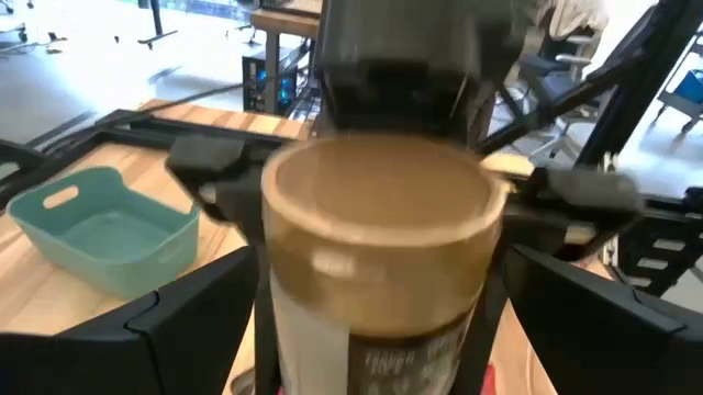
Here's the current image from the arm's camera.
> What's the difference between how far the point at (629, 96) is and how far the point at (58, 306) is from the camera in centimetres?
13.7
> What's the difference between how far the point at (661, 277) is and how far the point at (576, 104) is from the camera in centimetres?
13.5
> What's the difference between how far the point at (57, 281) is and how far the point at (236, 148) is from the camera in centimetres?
18.9
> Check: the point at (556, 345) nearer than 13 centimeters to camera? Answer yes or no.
Yes
